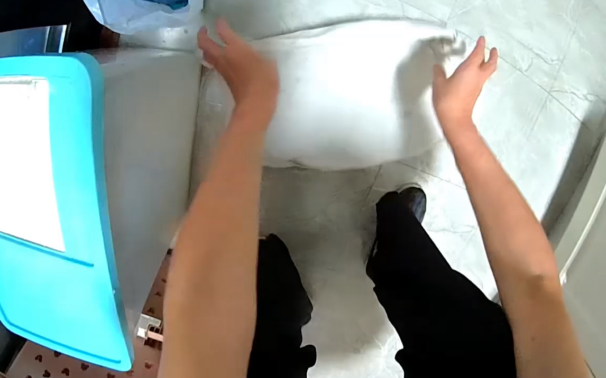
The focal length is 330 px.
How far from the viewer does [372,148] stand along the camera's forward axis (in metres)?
0.608

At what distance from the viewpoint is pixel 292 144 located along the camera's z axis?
0.604 m

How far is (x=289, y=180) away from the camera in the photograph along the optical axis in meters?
0.674

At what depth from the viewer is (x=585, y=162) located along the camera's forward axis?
636 millimetres

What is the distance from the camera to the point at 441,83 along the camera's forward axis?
40.1 centimetres

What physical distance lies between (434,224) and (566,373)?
54.8cm

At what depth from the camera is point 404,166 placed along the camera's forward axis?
649 millimetres

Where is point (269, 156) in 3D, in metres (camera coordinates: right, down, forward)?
(-0.064, -0.063, 0.612)

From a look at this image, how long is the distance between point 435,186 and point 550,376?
519 mm

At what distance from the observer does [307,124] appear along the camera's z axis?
586 millimetres

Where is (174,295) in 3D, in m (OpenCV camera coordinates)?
(-0.106, 0.083, 0.238)

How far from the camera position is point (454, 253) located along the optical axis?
0.741m

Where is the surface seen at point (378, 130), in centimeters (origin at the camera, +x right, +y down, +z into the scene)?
(13.9, -11.2, 59.0)

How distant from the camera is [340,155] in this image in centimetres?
61.7
